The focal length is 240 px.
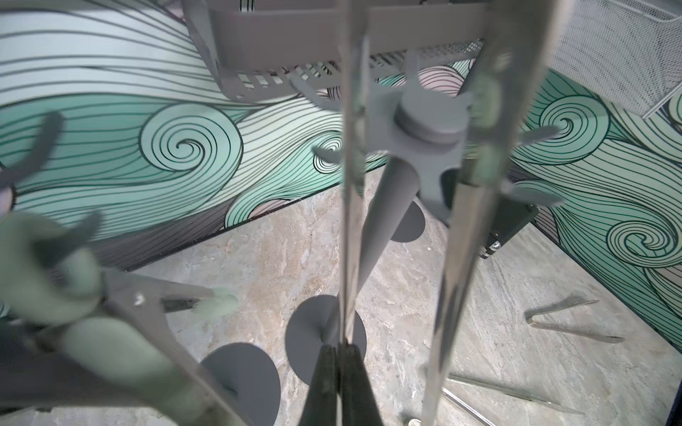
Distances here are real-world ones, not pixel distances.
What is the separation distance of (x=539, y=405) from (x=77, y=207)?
30.67 inches

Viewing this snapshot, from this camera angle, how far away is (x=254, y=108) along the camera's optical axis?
0.394 m

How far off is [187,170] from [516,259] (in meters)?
0.713

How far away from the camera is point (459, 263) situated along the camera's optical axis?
68 millimetres

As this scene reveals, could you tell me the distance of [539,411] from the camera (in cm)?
39.8

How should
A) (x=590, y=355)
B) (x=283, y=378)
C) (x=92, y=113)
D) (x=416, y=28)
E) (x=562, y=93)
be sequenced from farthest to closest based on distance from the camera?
(x=562, y=93) > (x=590, y=355) > (x=283, y=378) > (x=92, y=113) > (x=416, y=28)

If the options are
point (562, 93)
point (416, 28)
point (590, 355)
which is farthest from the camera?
point (562, 93)

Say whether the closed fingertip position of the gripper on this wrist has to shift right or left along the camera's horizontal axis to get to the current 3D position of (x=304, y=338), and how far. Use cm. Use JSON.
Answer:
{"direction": "left", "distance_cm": 5.5}

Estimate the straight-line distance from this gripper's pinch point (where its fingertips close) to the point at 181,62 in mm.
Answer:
365

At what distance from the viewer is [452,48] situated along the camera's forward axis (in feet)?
1.043

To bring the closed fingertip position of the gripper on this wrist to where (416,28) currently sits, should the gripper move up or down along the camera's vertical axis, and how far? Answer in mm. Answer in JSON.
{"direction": "up", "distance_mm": 238}

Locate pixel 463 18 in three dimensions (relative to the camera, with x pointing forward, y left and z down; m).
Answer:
(0.276, -0.146, -0.215)

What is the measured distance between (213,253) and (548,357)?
67.0 centimetres

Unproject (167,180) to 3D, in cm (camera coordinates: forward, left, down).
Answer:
(39.0, 27.7, -5.6)

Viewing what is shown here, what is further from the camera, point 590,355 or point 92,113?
point 590,355

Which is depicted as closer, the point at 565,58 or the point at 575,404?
the point at 575,404

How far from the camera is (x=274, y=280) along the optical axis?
0.464 m

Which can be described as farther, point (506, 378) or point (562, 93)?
point (562, 93)

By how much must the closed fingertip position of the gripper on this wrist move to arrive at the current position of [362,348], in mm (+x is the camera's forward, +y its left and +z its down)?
(320, -45, 163)

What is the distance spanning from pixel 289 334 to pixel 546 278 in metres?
0.578

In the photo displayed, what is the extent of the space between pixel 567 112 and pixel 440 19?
532 millimetres

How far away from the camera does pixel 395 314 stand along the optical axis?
458 millimetres

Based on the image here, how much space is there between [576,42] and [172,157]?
75.4 cm

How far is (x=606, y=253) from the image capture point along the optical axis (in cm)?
59.4

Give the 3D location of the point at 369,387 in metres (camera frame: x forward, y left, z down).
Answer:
(0.071, -0.010, 0.048)

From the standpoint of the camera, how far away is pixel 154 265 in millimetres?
450

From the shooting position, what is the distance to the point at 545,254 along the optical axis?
22.93 inches
